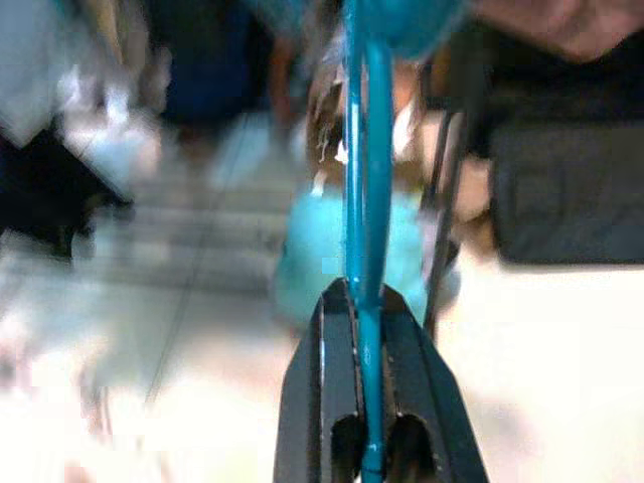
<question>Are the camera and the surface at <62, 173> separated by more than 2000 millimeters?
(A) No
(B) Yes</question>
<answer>A</answer>
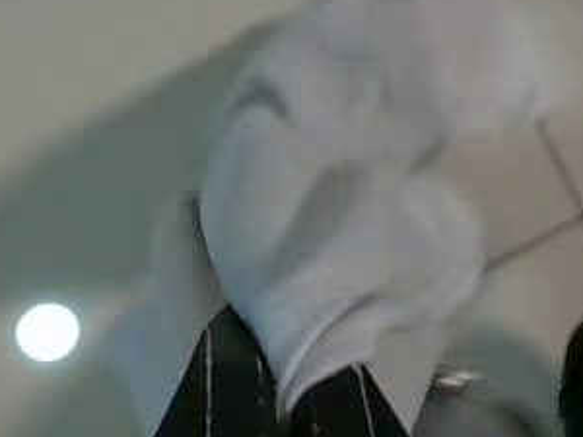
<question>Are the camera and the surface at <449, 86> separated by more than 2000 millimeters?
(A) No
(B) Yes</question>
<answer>A</answer>
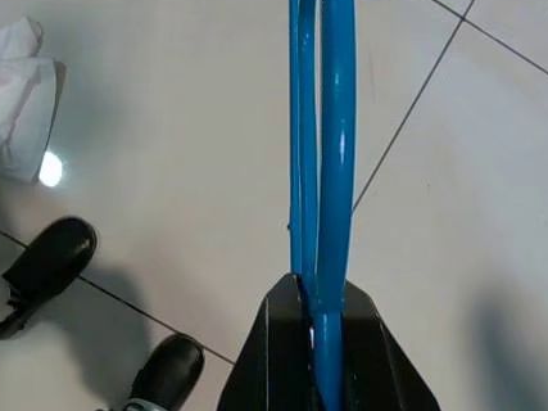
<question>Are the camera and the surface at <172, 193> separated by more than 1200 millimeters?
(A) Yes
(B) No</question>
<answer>B</answer>
